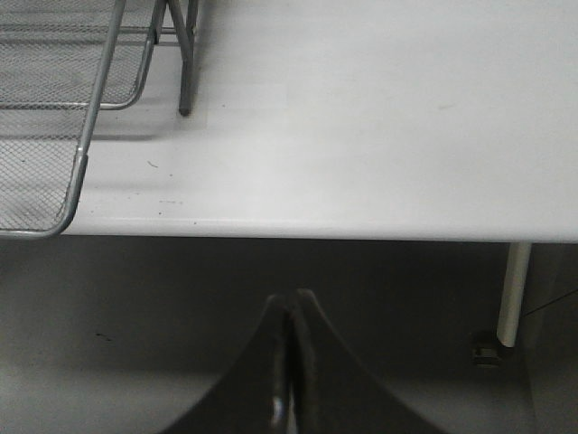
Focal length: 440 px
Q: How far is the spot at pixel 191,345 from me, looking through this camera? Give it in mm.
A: 1052 millimeters.
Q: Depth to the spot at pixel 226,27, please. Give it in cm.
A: 46.4 centimeters.
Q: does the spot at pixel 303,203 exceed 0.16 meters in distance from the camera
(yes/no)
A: Yes.
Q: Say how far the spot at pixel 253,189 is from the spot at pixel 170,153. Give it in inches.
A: 3.3 inches.
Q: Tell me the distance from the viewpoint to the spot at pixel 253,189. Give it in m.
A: 0.384 meters.
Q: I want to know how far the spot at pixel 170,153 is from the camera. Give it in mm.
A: 402 millimeters.
